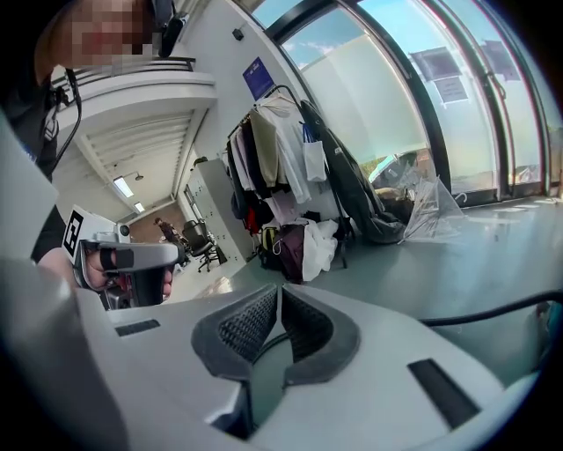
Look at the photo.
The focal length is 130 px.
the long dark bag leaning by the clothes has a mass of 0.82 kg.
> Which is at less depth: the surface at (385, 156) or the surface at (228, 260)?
The surface at (385, 156)
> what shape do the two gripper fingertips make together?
they make a pointed shape, a bit like an arrowhead or a leaf.
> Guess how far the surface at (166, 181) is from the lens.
About 374.1 cm
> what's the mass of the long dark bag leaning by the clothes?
the long dark bag has a mass of 0.82 kg.
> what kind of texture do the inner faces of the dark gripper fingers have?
a bumpy, grid-like texture
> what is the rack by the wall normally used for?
hanging up clothes
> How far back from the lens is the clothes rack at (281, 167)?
About 88.1 cm
